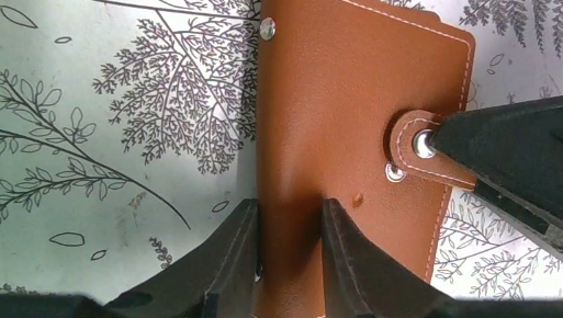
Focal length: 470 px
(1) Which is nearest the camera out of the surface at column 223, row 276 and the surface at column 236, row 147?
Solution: That's the surface at column 223, row 276.
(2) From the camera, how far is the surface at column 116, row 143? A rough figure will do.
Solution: About 5 in.
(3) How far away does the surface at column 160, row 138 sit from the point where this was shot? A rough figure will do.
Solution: 5 in or so.
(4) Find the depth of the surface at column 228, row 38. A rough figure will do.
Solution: 6 in or so.
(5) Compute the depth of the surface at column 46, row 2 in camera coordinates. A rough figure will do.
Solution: Maybe 5 in.
